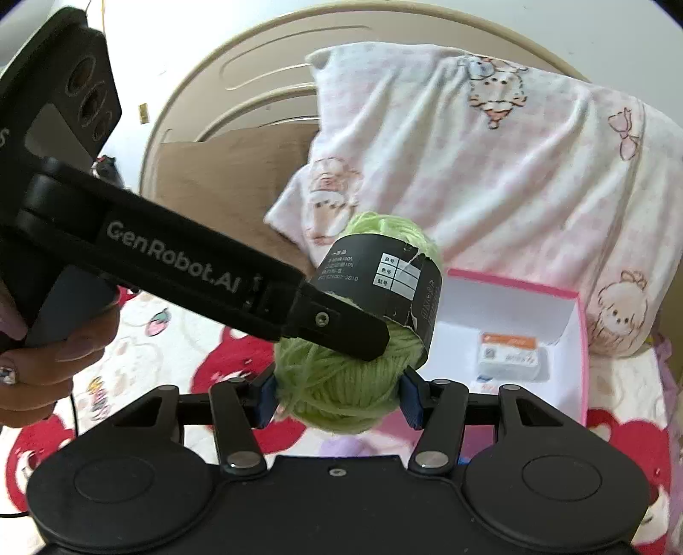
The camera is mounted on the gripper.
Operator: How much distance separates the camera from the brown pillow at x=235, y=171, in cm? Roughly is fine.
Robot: 57
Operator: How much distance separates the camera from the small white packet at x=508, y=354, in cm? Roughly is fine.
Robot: 36
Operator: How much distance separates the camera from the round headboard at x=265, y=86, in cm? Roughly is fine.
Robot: 56
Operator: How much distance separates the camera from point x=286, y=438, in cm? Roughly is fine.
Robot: 37
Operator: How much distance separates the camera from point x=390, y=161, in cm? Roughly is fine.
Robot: 40
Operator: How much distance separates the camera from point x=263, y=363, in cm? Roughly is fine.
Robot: 47
